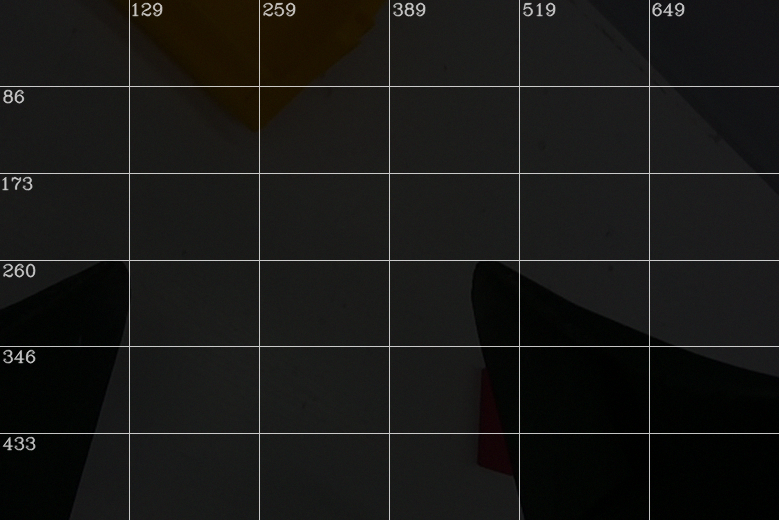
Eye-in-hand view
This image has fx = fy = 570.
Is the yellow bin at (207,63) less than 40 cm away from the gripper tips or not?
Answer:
Yep
